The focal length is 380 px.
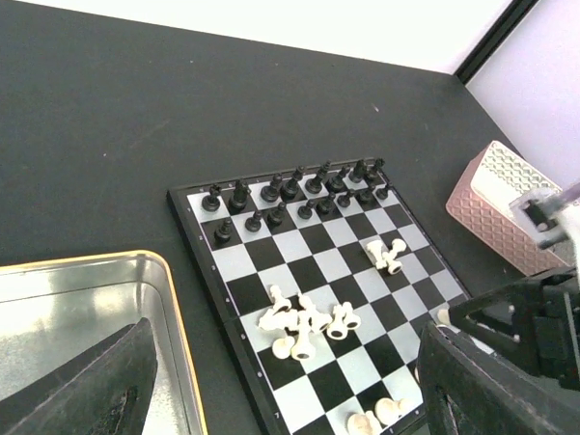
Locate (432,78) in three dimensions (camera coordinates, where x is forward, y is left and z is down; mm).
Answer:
(777, -295, -287)

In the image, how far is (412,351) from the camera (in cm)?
35.3

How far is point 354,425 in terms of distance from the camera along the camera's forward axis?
290mm

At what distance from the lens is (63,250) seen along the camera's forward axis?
1.003 ft

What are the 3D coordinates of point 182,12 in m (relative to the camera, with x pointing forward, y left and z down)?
(0.570, 0.164, -0.314)

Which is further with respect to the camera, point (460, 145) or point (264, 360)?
point (460, 145)

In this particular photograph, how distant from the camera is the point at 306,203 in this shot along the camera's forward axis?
413 millimetres

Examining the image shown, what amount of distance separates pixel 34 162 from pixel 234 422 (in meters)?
0.29

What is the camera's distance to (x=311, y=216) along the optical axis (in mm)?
399

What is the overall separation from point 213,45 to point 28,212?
366 mm

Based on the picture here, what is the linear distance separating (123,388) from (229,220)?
10.29 inches

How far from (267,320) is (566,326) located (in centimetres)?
20.6

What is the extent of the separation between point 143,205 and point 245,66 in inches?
11.80

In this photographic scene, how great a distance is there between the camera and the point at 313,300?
0.35 meters

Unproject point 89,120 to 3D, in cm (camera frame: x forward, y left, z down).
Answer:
(39.2, 21.1, -10.3)

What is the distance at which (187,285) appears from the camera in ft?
1.07

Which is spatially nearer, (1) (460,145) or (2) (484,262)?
(2) (484,262)

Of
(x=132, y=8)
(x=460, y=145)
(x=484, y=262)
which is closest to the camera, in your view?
(x=484, y=262)

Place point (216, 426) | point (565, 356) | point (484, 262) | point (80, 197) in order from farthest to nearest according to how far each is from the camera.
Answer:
point (484, 262)
point (80, 197)
point (216, 426)
point (565, 356)

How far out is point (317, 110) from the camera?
1.820 feet

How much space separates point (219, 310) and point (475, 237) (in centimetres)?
37.6

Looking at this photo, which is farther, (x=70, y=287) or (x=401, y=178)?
(x=401, y=178)

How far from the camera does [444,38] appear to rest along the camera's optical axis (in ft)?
2.56
